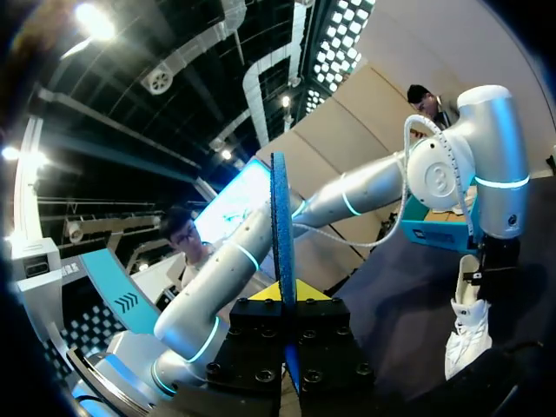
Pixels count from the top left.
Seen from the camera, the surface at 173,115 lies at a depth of 11 feet.
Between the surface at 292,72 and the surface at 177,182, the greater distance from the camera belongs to the surface at 177,182.
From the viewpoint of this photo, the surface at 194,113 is 13 feet away.
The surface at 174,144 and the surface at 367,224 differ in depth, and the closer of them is the surface at 367,224.
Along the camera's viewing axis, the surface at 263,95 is 16 feet out.
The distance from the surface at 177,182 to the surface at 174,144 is 5 feet.
